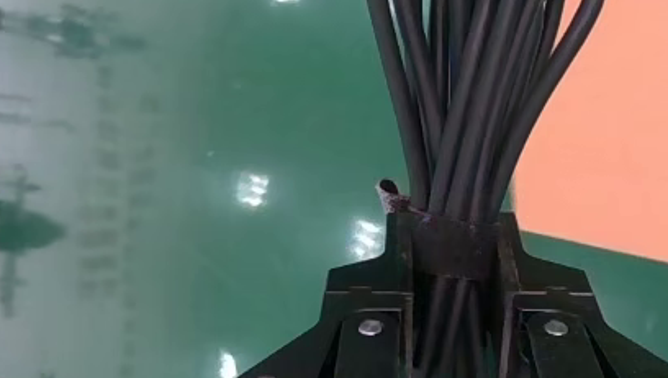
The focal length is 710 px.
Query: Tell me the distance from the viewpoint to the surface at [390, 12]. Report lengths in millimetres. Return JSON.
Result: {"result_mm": 148}
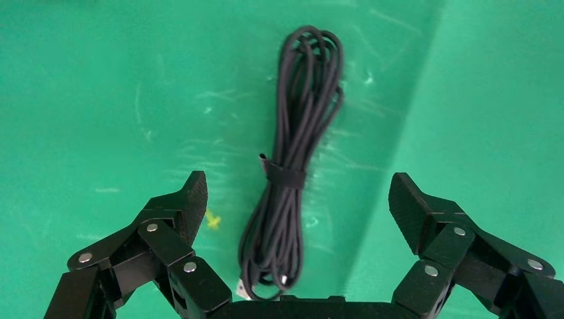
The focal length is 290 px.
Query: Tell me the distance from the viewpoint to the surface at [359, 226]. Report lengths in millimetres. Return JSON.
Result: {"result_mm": 216}
